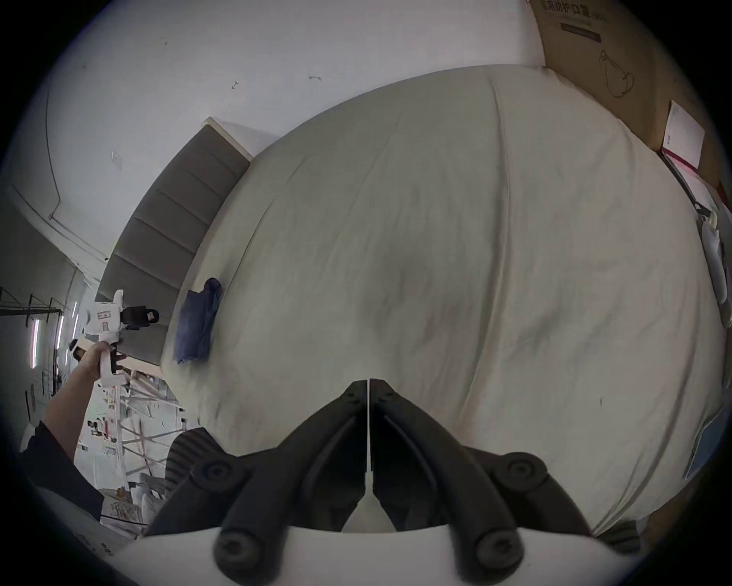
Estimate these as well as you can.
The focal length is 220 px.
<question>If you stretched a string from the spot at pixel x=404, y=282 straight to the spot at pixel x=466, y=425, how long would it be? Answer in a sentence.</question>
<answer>It's about 5.9 inches.</answer>
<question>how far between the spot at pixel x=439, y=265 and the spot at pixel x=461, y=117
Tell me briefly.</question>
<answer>Roughly 13.3 inches in a straight line.</answer>
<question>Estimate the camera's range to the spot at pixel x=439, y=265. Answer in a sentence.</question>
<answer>That's 8.4 inches.</answer>
